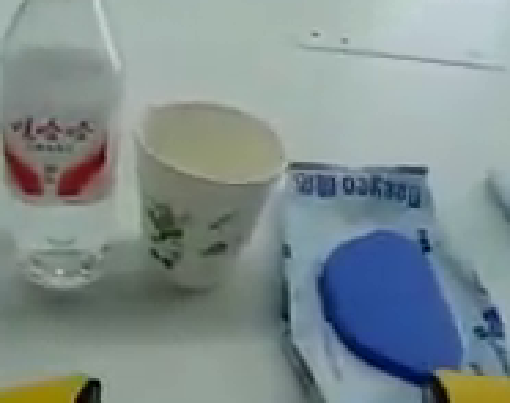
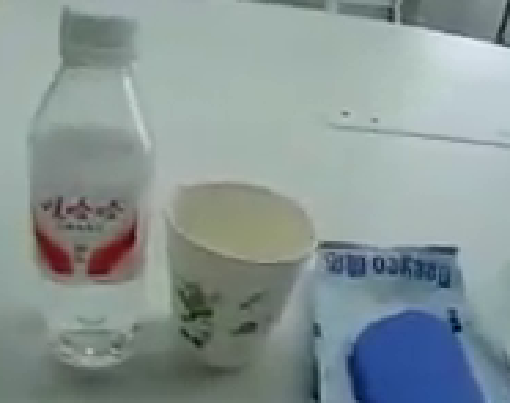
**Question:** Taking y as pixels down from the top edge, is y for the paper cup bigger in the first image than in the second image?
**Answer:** No.

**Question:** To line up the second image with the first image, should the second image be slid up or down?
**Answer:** Up.

